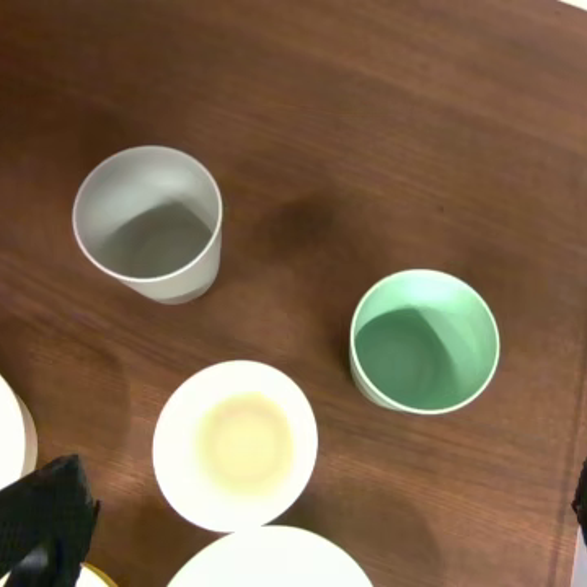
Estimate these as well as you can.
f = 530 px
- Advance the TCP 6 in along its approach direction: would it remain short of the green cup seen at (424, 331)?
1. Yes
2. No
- 1. Yes
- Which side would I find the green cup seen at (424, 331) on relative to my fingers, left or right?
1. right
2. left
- 1. right
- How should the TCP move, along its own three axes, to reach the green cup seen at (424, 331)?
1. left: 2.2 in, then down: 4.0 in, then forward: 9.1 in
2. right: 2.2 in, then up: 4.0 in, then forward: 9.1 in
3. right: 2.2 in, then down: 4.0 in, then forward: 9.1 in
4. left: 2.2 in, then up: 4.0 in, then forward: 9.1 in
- 3. right: 2.2 in, then down: 4.0 in, then forward: 9.1 in
